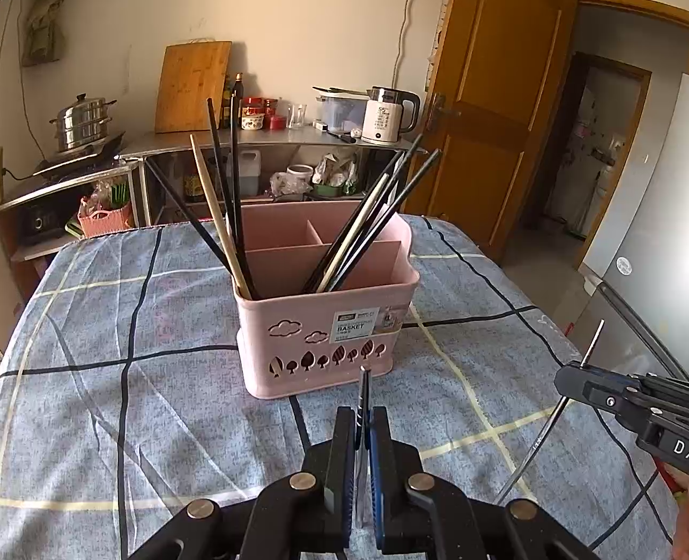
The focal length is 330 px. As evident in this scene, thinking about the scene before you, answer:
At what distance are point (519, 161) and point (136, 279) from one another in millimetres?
1823

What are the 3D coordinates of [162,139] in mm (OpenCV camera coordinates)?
(-743, -603, 1123)

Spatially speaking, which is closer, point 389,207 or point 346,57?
point 389,207

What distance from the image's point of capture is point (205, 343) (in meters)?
0.316

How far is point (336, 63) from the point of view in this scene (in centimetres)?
136.0

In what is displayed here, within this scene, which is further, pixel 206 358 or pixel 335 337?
pixel 206 358

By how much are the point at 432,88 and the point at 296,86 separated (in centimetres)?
62.4

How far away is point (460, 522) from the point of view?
0.055m

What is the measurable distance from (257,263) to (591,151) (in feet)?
13.070

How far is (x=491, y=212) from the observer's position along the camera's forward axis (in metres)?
1.721

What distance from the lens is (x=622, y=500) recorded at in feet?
0.615

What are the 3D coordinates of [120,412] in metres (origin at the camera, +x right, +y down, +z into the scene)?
(-0.206, 0.109, 0.230)

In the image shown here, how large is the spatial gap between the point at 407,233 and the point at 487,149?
58.73 inches

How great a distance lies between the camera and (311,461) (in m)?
0.083

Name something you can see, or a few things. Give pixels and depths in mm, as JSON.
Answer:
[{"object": "blue checked tablecloth", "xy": [99, 395], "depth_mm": 238}]

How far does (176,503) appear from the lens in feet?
0.585

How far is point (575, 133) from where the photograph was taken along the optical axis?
253.7 centimetres
